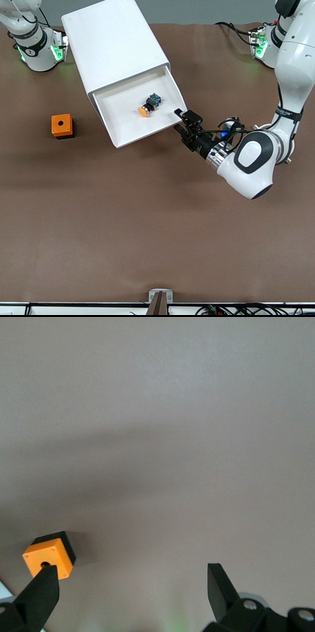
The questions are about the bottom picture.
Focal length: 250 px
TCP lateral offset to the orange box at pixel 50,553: Left: 184 mm
